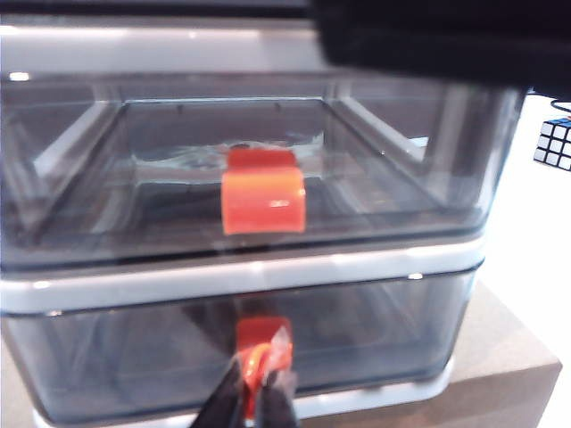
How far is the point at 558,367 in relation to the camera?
0.478 ft

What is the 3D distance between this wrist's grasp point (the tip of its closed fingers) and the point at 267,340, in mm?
16

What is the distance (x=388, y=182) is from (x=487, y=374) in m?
0.085

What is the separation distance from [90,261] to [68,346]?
25mm

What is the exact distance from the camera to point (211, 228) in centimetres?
9.6

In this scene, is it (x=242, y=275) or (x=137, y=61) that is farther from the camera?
(x=242, y=275)

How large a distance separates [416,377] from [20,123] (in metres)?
0.128

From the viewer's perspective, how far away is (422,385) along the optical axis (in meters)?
0.132

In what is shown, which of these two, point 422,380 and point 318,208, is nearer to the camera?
point 318,208

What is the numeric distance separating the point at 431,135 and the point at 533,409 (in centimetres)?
12.4

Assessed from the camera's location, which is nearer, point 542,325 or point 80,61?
point 80,61

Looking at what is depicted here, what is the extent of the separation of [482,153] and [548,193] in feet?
1.610

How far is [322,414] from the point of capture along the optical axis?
13.0 cm

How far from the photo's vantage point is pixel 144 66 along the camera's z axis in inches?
3.02

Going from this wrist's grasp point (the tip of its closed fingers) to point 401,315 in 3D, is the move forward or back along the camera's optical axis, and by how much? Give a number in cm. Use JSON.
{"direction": "forward", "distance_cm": 2.4}

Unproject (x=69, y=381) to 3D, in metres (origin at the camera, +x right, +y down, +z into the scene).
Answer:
(-0.058, 0.043, 0.105)

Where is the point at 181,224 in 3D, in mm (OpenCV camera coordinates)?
(-26, 2, 96)

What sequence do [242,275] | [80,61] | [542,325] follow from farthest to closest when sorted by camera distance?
[542,325] > [242,275] > [80,61]

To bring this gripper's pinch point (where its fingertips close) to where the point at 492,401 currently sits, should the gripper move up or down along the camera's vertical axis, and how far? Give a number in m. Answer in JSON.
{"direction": "down", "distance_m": 0.030}

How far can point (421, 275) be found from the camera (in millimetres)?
112

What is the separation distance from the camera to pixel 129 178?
0.304ft

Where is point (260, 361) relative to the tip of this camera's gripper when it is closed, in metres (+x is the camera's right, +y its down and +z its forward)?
(0.001, -0.001, 0.008)

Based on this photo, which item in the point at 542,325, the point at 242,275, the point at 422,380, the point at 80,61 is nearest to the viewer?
the point at 80,61

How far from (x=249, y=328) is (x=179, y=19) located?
7.6cm

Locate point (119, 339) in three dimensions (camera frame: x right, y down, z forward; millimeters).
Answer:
(-44, 32, 104)

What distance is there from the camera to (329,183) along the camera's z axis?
10.0 centimetres

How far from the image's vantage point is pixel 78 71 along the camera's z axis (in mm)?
75
